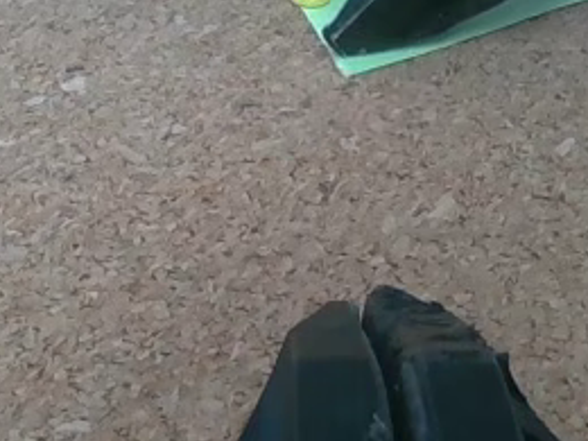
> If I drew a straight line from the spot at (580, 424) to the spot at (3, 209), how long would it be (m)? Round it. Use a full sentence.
The 3D distance between the spot at (580, 424) and the spot at (3, 209) comes to 0.08 metres.
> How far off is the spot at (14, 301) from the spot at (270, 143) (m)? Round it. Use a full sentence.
The spot at (14, 301) lies at a distance from the spot at (270, 143) of about 0.04 metres.
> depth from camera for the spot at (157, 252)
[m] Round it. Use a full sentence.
The picture puts the spot at (157, 252) at a depth of 0.12 metres.
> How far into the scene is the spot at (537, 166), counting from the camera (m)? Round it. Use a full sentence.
Measured from the camera, the spot at (537, 166) is 0.13 metres away.
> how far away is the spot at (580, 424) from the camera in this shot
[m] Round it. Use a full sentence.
The distance from the camera to the spot at (580, 424) is 0.10 metres.
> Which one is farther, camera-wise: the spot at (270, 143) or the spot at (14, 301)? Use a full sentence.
Between the spot at (14, 301) and the spot at (270, 143), the one that lies farther from the camera is the spot at (270, 143).
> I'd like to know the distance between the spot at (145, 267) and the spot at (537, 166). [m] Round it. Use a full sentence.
The distance from the spot at (145, 267) to the spot at (537, 166) is 0.06 metres.
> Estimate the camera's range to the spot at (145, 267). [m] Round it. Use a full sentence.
Seen from the camera, the spot at (145, 267) lies at a depth of 0.12 metres.
